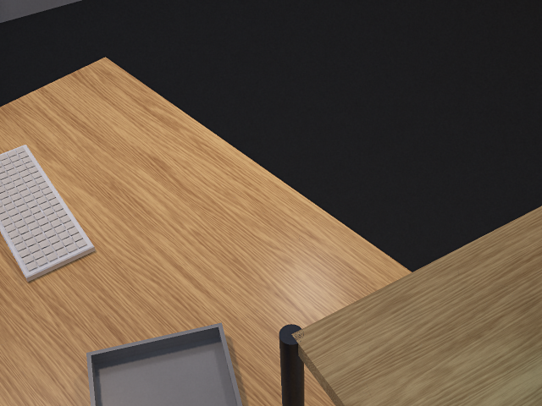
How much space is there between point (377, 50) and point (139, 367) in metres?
2.443

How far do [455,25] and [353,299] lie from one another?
2500 millimetres

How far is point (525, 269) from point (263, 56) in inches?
110.15

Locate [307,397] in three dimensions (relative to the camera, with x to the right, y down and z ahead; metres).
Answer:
(0.056, 0.297, 1.132)

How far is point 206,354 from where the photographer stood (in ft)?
3.906

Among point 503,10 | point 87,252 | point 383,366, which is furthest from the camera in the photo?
point 503,10

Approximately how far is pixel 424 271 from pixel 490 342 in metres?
0.084

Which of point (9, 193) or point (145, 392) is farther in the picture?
point (9, 193)

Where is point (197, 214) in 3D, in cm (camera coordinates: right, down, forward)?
(-14.0, 2.2, 142.3)

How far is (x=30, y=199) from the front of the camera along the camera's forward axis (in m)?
1.445

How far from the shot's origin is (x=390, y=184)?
2.695 m

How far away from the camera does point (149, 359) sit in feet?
3.895

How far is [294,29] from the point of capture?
11.404 feet

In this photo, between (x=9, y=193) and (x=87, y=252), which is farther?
(x=9, y=193)

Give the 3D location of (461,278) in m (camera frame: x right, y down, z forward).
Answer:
(0.159, 0.064, 0.623)

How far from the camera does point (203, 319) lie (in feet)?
4.084

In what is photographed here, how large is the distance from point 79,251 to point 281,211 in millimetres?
382

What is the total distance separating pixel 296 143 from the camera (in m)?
2.880

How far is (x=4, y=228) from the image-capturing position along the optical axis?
1.394 m

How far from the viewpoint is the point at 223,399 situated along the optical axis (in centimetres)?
113.1

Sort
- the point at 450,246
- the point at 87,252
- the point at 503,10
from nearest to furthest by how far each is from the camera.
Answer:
the point at 87,252 → the point at 450,246 → the point at 503,10

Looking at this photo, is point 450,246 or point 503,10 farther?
point 503,10

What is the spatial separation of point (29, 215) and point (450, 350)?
1036 millimetres
